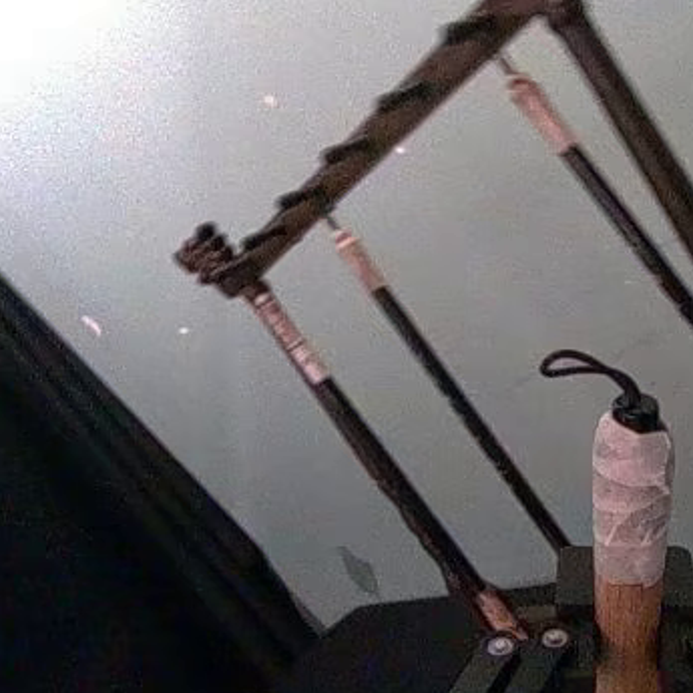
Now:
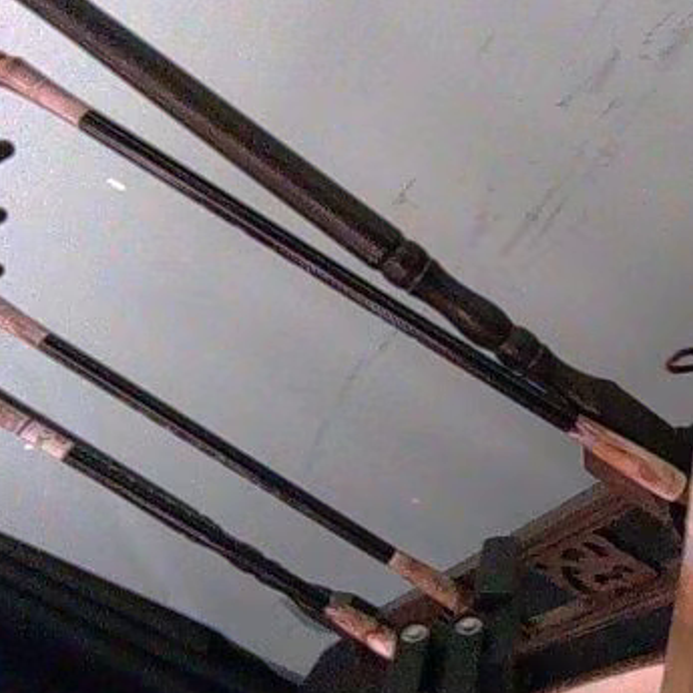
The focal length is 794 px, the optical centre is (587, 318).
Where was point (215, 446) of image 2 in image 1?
[477, 429]
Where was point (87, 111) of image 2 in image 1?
[574, 143]
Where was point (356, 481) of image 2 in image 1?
[475, 472]
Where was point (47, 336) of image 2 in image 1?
[383, 286]
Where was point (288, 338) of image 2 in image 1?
[482, 328]
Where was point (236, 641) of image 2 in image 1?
[275, 569]
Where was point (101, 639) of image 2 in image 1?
[163, 523]
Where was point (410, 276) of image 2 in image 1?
out of view
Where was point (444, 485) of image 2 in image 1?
[559, 506]
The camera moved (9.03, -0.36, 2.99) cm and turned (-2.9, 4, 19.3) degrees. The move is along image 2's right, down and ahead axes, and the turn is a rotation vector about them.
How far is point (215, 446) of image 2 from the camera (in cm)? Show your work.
Match in image 1: (477, 429)
Lens distortion: small
Corrected for the turn = (477, 429) rotated by (2.9, -4, -19.3) degrees = (458, 429)
Parallax in x = 458 - 215 = 243 px
Pixels from centre = 458 - 587 = -129 px
Depth = (focal length * move right - pixels from centre * move ahead) / parallax = (794 * 9.03 - (-129) * 2.99) / 243 = (7169.82 - (-385.71)) / 243 = 7555.53 / 243 = 31.1 cm
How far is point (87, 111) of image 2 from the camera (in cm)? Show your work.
Match in image 1: (574, 143)
Lens distortion: too large to triangulate
Estimated depth ~ 20.3 cm
